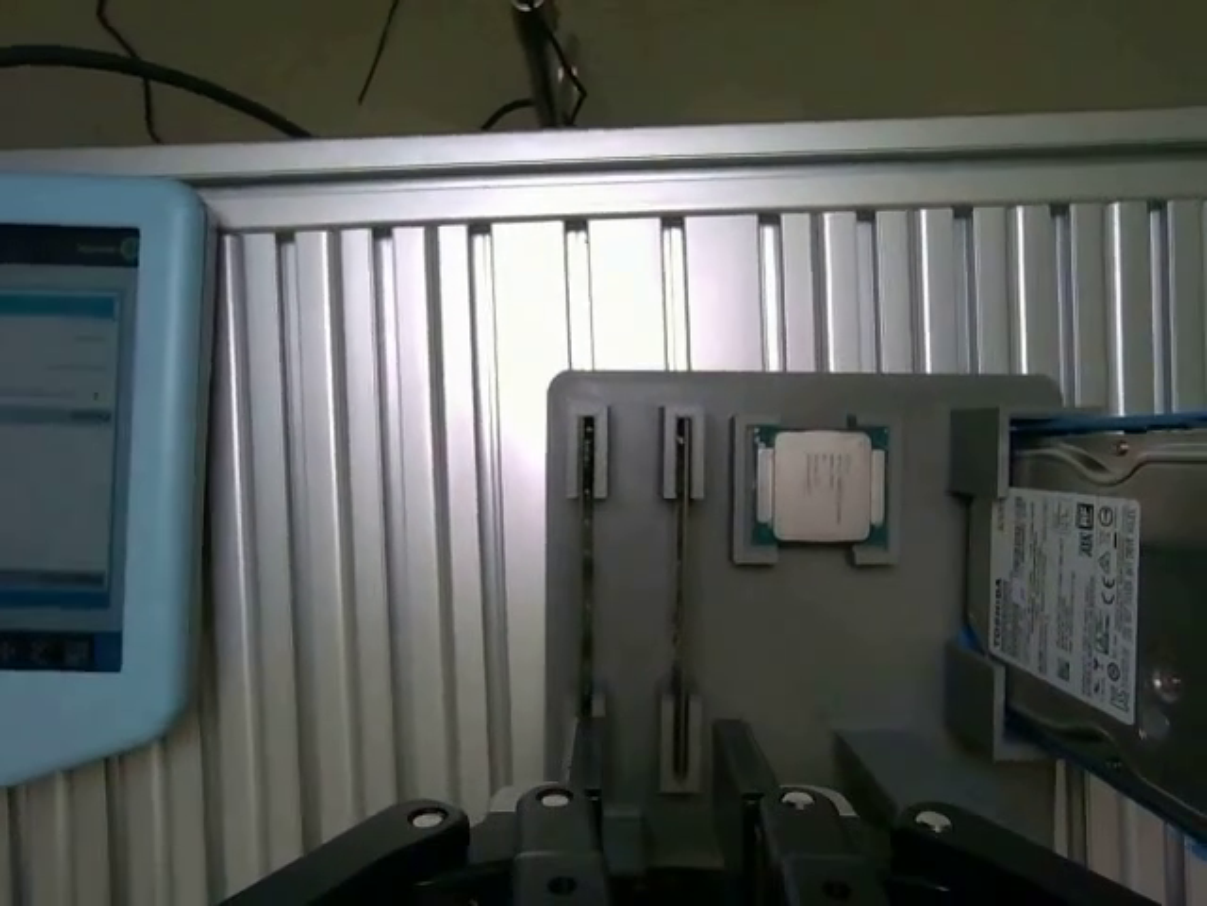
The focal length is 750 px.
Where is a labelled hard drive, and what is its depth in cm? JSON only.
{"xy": [1091, 608], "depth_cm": 21.8}
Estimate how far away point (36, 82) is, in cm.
119.9
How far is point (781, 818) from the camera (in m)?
0.101
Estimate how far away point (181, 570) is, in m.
0.271
